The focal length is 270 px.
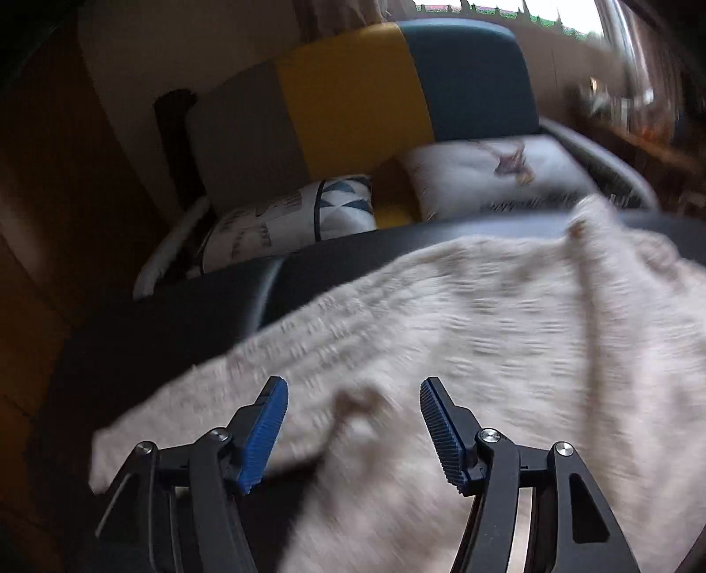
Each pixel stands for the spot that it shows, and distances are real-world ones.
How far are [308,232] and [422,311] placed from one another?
0.431m

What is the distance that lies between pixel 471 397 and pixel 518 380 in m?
0.035

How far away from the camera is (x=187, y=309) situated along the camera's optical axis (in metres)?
0.348

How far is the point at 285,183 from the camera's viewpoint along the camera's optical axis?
766mm

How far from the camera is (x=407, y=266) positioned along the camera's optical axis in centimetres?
23.3

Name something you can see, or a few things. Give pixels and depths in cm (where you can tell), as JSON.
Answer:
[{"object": "yellow-and-teal headboard", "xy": [362, 92], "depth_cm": 57.1}, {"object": "cream knitted garment", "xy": [463, 334], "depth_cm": 17.8}, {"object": "dark padded bench", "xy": [397, 251]}]

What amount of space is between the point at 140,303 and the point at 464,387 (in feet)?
1.866

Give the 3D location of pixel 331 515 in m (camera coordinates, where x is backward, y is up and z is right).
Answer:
(-0.121, -0.120, -0.011)

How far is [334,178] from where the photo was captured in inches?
28.42

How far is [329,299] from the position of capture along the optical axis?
231 mm

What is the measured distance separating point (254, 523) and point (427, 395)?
0.555ft

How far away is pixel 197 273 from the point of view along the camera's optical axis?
0.634 meters

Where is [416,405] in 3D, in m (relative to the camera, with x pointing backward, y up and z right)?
(-0.153, -0.060, 0.040)

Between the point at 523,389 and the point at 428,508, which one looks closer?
the point at 428,508

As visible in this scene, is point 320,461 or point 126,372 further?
point 126,372

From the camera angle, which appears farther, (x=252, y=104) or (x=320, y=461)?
(x=252, y=104)

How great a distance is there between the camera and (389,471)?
13.0cm

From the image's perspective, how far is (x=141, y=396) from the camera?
10.26 inches
